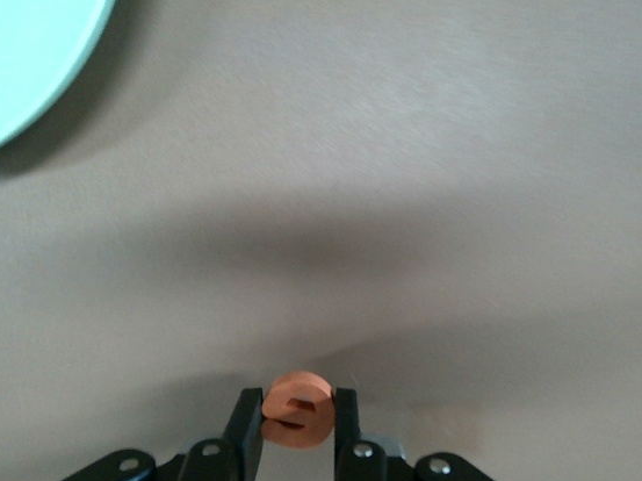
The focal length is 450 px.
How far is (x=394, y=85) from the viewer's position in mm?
162

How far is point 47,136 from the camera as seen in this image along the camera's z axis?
6.80 inches

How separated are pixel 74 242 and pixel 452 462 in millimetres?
157

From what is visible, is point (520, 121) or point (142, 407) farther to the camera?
point (142, 407)

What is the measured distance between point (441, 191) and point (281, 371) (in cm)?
9.4

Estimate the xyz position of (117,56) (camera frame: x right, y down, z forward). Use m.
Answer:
(-0.074, -0.067, 0.167)

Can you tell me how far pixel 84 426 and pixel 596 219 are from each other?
222 millimetres

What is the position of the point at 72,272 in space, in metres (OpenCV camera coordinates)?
(-0.099, 0.013, 0.180)

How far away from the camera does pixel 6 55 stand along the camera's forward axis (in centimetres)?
15.8

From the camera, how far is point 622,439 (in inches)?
6.87

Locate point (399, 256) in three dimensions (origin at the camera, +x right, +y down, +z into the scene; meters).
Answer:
(0.030, 0.006, 0.170)

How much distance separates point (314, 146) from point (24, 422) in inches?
6.65

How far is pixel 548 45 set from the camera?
0.513 feet

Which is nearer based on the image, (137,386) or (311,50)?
(311,50)

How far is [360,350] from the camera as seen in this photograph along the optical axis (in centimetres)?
17.6

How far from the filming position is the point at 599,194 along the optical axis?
162mm

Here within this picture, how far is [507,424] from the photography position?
177 millimetres

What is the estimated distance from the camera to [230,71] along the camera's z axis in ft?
0.541

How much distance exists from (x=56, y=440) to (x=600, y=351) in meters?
0.228

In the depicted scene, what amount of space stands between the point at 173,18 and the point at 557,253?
16.5 centimetres
